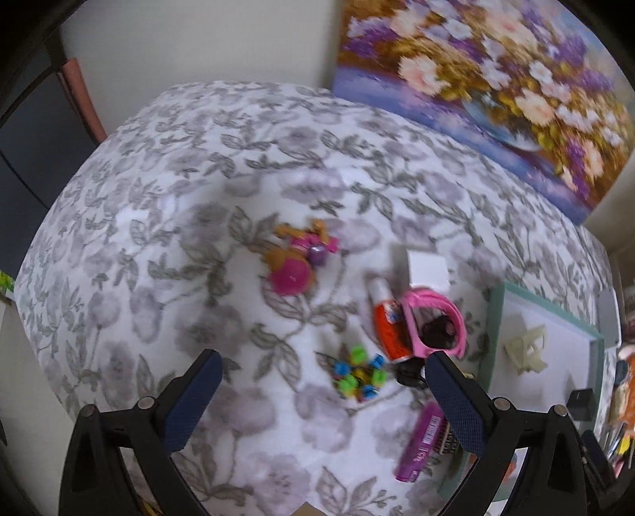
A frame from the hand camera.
Query: Which object lies further away from the lens, pixel [474, 328] or pixel [339, 158]?
Result: pixel [339, 158]
Query: Which object lies further away from the lens, pixel [340, 209] or pixel [291, 331]?
Result: pixel [340, 209]
Query: distance camera pixel [168, 355]
[centimetres] A rough figure will do. Leave out the unit.
Result: 19
Query: Give the depth of pixel [205, 286] relative to the camera. [centimetres] A rough figure will do. Leave out the unit.
Result: 22
Query: Is pixel [220, 323] at less than 30 centimeters from the camera? Answer yes or no.
Result: Yes
